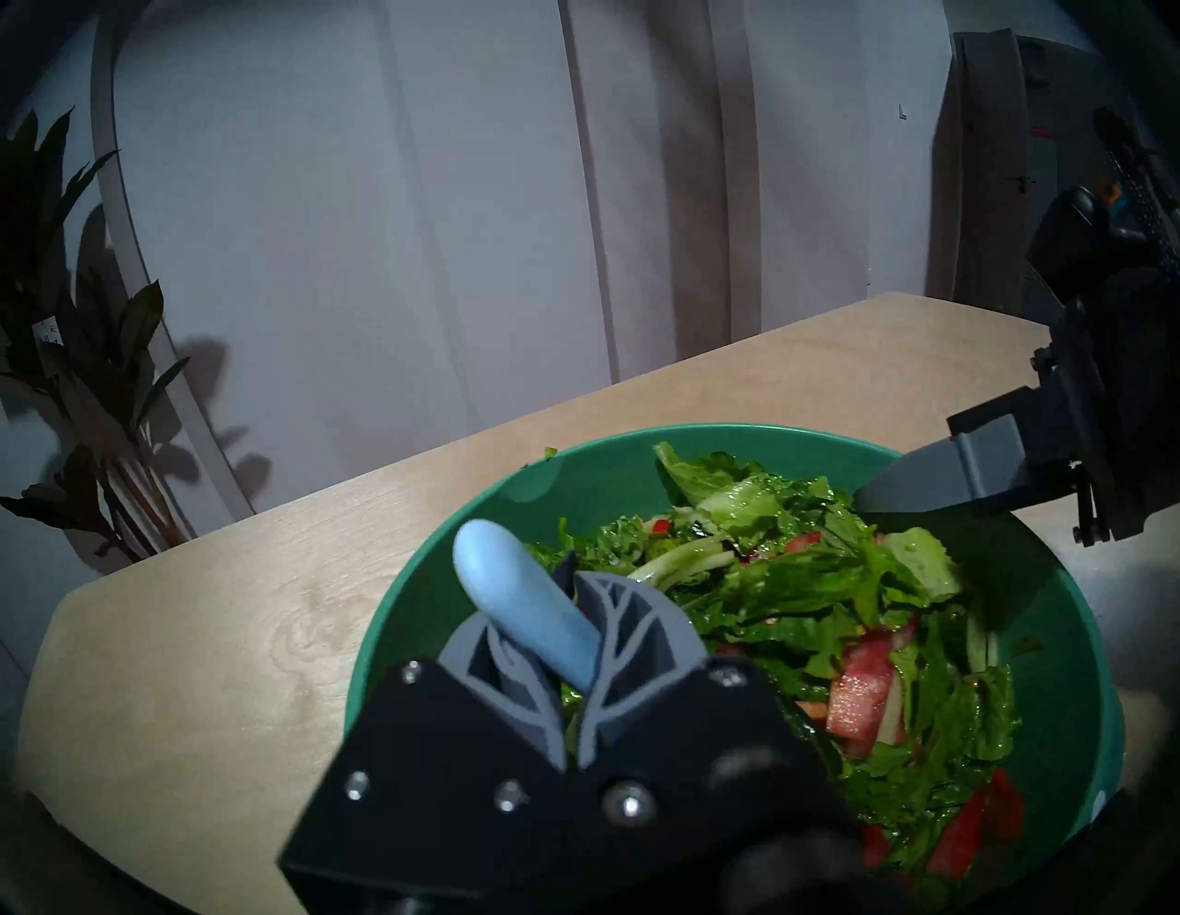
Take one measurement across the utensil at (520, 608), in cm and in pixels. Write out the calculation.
True span ≈ 1.6 cm
Edge pixels: (498, 629), (554, 580)
Span in pixels = √((554 − 498)² + (629 − 580)²) = 74 px
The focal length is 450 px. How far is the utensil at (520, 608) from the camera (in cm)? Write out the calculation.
Depth = focal length × true span ÷ span in pixels = 450 × 1.6 ÷ 74 = 9.7 cm
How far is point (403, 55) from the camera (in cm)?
97.2
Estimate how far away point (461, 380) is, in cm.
151.4
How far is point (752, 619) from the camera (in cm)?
14.5
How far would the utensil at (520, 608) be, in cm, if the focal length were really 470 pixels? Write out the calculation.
Depth = focal length × true span ÷ span in pixels = 470 × 1.6 ÷ 74 = 10.2 cm
